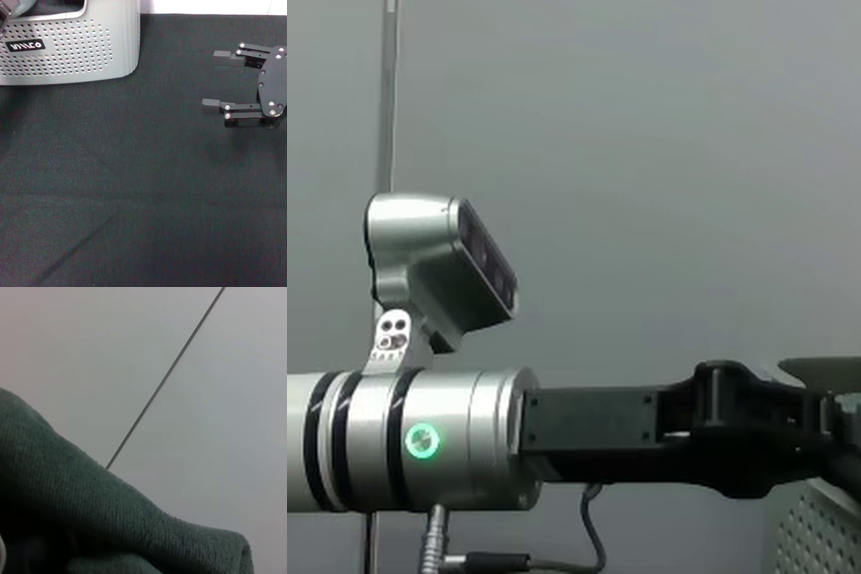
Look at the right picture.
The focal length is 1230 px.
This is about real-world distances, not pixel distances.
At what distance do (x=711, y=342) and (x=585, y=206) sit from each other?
4.84 inches

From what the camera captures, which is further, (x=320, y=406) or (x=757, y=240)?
(x=757, y=240)

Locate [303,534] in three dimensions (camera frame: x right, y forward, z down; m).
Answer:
(-0.166, 0.765, 0.152)

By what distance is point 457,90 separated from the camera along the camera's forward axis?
2.386 ft

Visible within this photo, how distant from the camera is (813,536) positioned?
554 millimetres

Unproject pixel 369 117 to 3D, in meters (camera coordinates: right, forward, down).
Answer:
(-0.119, 0.720, -0.099)

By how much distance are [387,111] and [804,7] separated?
0.267 metres

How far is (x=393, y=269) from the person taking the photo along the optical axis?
1.690 ft

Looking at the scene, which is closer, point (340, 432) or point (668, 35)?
point (340, 432)

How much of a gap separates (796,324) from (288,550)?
13.81 inches

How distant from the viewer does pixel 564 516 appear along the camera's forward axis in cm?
79.3

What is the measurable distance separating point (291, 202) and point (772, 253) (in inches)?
11.84

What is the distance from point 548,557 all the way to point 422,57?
326mm

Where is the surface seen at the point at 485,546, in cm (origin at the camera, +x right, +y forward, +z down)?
(-5.6, 78.8, 16.5)

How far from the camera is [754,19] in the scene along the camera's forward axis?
29.90 inches

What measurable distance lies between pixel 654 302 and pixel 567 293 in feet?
0.187

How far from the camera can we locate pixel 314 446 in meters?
0.461

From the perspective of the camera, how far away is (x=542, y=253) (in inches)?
29.76

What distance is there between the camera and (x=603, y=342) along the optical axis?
0.775m

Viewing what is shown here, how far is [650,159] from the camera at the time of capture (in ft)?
2.492

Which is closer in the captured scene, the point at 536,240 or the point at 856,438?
the point at 856,438
